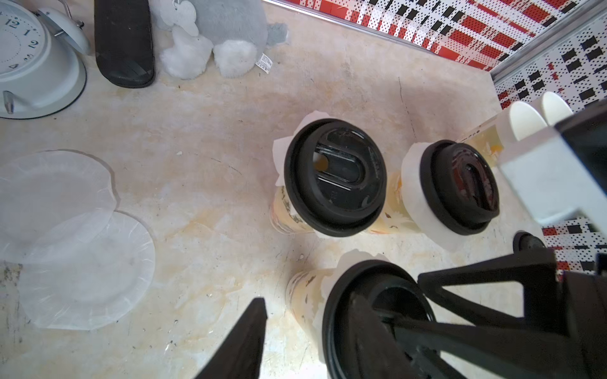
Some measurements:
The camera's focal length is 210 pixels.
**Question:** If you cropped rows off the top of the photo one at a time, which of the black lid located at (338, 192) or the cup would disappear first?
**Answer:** The cup.

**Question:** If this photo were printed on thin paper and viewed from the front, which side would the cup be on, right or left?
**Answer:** Right.

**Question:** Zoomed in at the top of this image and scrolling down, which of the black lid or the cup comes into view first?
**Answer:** The cup.

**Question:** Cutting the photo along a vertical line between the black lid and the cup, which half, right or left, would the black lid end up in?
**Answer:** Left.

